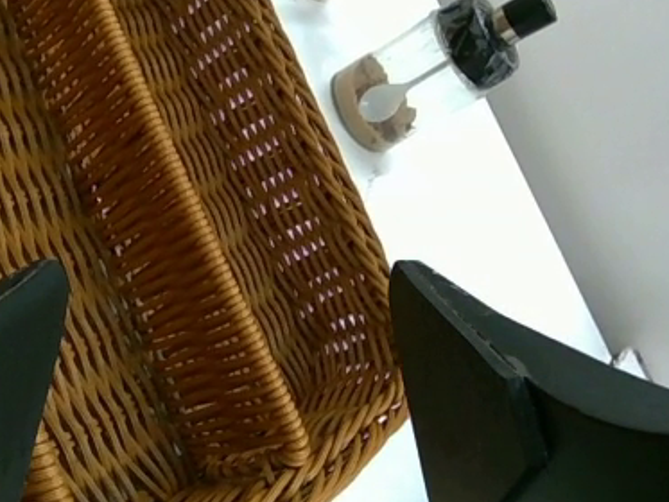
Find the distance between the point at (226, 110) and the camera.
0.333 m

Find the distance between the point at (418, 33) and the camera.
0.441 m

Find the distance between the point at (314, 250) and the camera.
0.329 m

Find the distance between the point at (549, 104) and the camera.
0.751 m

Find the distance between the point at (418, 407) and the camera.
0.130 m

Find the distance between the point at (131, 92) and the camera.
0.238 m

